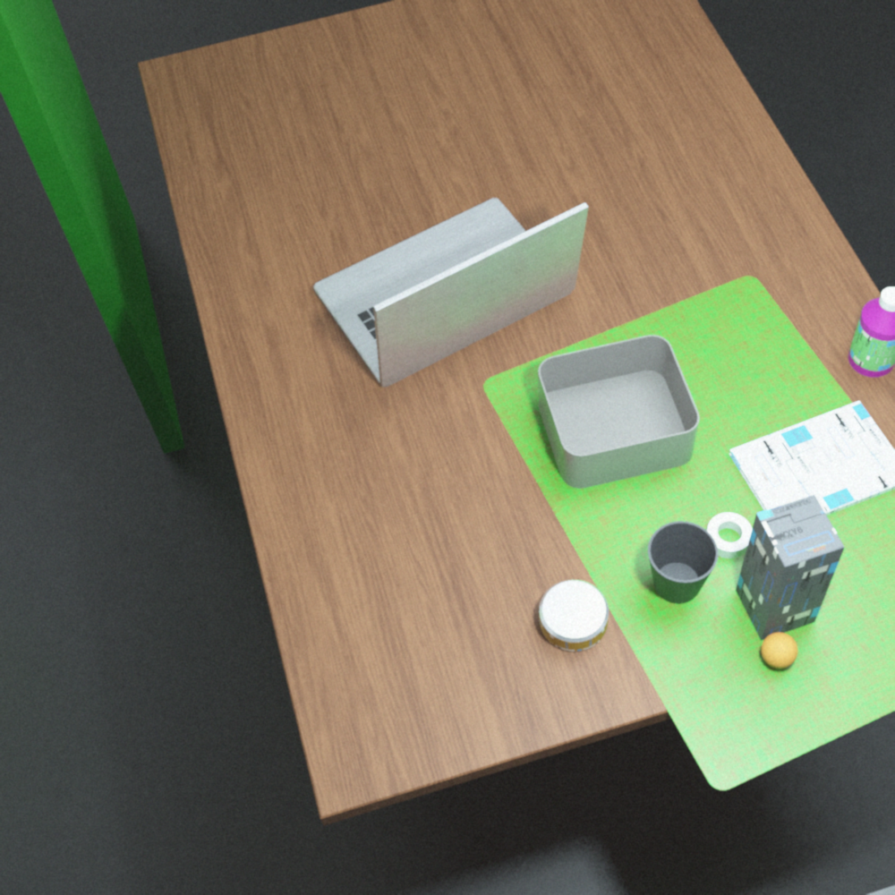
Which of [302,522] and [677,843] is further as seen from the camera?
[677,843]

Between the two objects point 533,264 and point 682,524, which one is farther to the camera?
point 533,264

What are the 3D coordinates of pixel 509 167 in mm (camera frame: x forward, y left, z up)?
(2072, -98, 441)

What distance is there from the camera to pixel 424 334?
1.79 metres

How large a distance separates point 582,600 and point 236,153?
97.9 centimetres

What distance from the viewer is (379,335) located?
1.72 meters

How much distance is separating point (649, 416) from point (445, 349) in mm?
301

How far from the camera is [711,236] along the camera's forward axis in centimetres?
196.9

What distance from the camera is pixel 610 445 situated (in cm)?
177.5

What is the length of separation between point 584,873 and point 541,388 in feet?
2.99

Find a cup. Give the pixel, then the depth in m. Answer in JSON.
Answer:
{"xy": [681, 560], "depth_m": 1.666}

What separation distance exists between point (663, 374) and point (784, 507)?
1.268 ft

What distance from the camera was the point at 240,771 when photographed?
2327 mm

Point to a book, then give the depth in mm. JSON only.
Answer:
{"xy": [820, 461], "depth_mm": 1733}

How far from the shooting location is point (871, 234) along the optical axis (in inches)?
114.50

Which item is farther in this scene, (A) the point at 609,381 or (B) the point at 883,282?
(B) the point at 883,282

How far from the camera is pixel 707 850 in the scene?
2.20 metres

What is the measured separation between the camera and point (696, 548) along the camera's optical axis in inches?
64.33

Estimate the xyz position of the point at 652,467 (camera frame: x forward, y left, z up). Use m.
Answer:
(1.740, -0.272, -0.027)
